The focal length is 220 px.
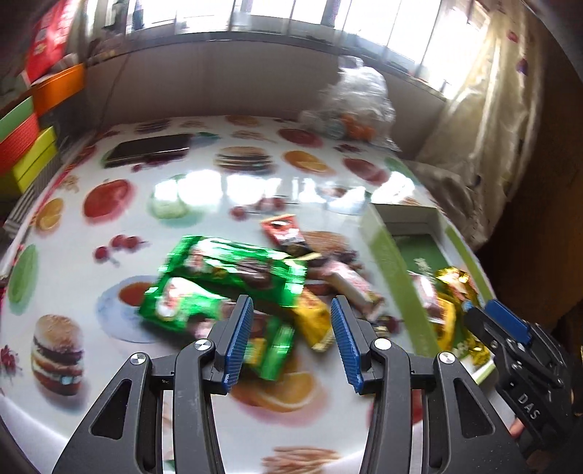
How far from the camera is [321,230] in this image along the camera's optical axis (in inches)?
10.49

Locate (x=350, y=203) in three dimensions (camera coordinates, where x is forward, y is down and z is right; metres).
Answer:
(0.314, -0.060, 0.088)

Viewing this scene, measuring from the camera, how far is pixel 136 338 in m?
0.146

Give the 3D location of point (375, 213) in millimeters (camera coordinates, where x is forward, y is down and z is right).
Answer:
(247, -37, 99)

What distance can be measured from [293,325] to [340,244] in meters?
0.118

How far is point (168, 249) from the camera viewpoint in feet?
0.686

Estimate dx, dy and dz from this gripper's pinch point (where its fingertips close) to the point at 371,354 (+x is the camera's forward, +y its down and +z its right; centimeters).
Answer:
(-5.7, 0.7, 3.1)

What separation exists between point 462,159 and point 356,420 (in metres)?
0.814

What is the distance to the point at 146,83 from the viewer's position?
0.354 m

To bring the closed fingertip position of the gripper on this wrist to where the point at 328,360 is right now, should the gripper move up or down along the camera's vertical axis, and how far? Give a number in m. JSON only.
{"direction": "down", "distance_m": 0.063}

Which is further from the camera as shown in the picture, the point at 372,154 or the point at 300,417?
the point at 372,154

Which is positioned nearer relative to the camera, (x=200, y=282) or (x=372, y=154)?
(x=200, y=282)

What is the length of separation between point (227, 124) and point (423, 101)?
0.622m

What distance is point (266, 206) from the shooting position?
275mm

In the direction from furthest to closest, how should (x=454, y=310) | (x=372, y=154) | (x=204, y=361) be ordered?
(x=372, y=154), (x=454, y=310), (x=204, y=361)

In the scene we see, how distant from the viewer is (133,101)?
36.9 centimetres

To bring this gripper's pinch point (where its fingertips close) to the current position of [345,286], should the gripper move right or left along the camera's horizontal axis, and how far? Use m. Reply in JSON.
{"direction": "right", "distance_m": 0.052}

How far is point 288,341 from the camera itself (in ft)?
0.550

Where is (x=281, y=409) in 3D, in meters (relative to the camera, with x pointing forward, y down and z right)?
(0.139, 0.126, -0.007)

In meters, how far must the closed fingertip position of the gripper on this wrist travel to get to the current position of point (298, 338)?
0.066

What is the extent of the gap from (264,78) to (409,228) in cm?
47.4

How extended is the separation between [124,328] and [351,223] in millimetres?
283

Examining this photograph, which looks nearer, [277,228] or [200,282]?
[200,282]

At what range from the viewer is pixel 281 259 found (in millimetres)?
205

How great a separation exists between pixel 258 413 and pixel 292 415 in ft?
0.086

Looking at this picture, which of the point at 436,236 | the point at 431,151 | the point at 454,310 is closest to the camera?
the point at 454,310

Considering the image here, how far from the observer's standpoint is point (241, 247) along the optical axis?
206mm
